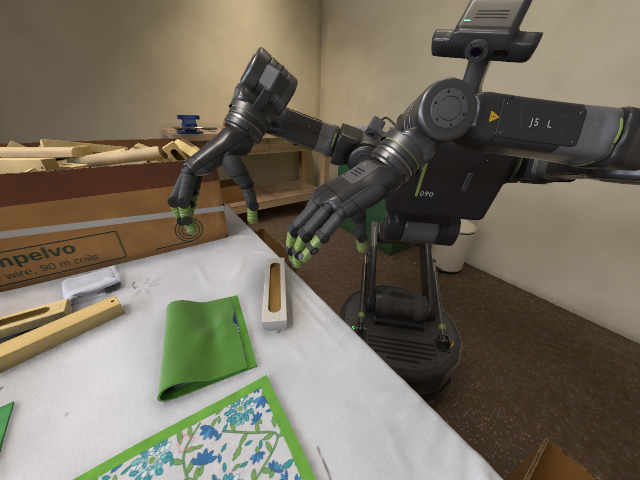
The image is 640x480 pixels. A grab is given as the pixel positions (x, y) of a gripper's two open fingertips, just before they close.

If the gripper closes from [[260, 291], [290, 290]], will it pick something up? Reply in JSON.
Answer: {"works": true}

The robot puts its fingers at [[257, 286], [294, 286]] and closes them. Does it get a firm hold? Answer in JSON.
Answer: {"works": true}

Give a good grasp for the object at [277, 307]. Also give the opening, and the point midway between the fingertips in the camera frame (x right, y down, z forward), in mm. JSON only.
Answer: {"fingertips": [[259, 292], [291, 290]], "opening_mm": 60, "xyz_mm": [-86, 100, 467]}

